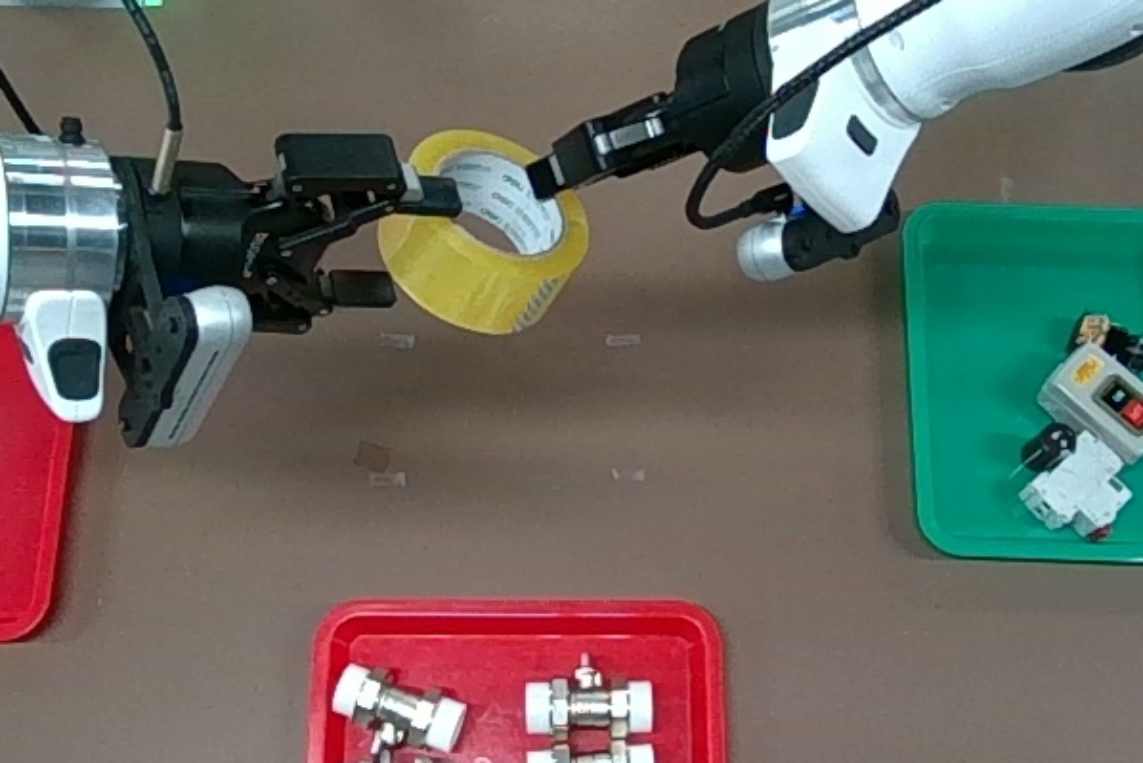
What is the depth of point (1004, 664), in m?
1.049
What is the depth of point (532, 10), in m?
1.254
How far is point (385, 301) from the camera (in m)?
0.720
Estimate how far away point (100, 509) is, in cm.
109.6
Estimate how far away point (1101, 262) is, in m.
1.167
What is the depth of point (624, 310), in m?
1.158
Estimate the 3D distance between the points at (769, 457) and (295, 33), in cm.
63.9
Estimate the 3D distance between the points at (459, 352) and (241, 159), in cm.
29.7
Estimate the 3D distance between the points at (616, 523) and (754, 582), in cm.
12.9
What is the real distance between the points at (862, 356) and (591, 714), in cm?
41.5
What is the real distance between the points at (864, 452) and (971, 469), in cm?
9.4
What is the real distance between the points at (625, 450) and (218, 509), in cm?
36.3
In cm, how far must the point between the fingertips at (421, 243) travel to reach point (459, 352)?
45.1
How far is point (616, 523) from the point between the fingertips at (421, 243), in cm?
45.7
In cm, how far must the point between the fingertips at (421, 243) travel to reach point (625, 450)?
45.7
